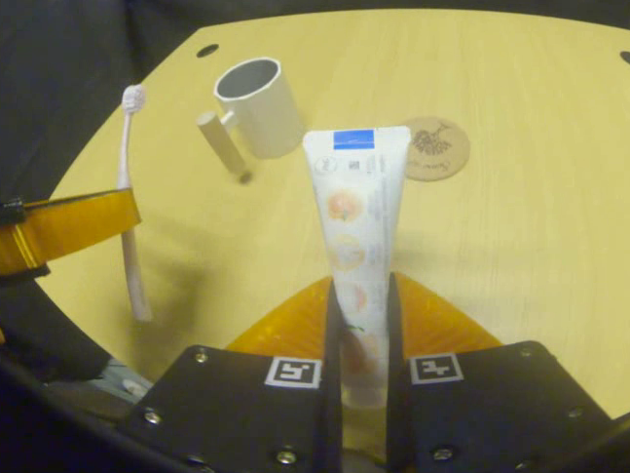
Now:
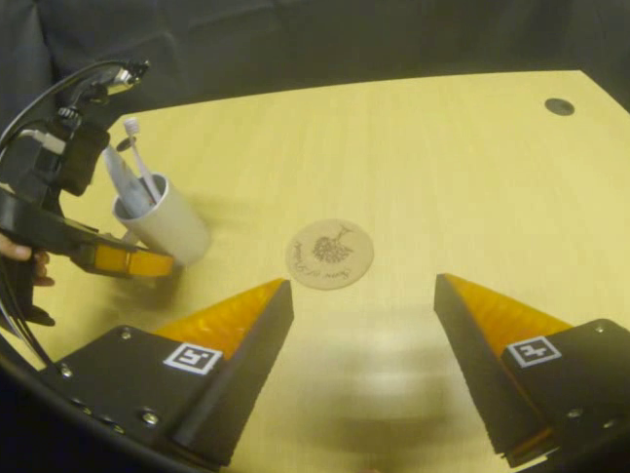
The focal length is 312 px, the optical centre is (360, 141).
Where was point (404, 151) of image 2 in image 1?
[496, 71]
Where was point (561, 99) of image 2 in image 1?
out of view
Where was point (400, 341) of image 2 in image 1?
[492, 241]
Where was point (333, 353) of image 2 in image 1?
[426, 242]
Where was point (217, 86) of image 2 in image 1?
[303, 6]
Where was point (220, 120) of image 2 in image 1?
[310, 33]
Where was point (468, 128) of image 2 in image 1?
[553, 61]
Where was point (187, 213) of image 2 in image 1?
[291, 98]
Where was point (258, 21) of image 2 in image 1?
out of view
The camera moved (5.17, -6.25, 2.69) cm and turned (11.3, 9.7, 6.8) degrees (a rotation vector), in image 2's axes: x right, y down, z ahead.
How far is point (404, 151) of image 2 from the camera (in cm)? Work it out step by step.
In image 1: (496, 71)
Lens distortion: too large to triangulate
Depth by eye ~ 42.2 cm
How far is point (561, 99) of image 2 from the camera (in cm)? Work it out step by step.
In image 1: out of view, so can't triangulate
Depth by eye ~ 47.2 cm
